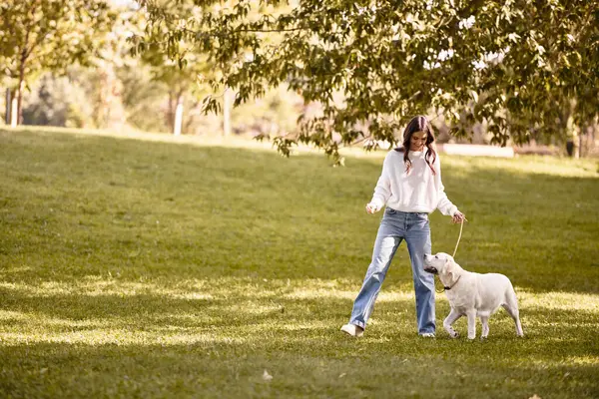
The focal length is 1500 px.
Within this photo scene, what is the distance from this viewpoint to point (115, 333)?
17.0 meters

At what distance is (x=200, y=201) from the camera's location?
42.4 m

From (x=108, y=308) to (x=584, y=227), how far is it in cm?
2415

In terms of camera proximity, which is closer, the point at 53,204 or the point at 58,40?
the point at 53,204

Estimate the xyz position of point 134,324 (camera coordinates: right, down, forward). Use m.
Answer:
(-2.05, 1.55, 18.59)

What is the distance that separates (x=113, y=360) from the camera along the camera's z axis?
1359 cm

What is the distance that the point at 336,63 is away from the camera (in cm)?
2327

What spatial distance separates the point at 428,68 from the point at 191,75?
47.2 meters

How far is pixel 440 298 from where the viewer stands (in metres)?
24.9

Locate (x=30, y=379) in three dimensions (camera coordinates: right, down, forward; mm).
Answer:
(-2192, 1468, 12211)

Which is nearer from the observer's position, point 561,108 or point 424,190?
point 424,190

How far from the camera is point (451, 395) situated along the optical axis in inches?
449

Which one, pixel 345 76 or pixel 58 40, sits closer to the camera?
pixel 345 76

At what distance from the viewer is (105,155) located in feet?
167

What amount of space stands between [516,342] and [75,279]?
37.6 feet

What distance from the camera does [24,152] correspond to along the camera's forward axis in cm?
4822

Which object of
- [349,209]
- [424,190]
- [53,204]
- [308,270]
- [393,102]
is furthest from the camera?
[349,209]

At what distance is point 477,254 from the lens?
3506 cm

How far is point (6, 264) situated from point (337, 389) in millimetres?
16463

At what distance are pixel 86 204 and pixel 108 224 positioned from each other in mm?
2962

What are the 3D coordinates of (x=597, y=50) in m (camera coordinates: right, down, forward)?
(3.83, -1.92, 19.27)

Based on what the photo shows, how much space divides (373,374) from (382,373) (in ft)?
0.43

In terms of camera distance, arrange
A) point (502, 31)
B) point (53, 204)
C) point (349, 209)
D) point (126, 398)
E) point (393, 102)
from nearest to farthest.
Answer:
point (126, 398) → point (502, 31) → point (393, 102) → point (53, 204) → point (349, 209)
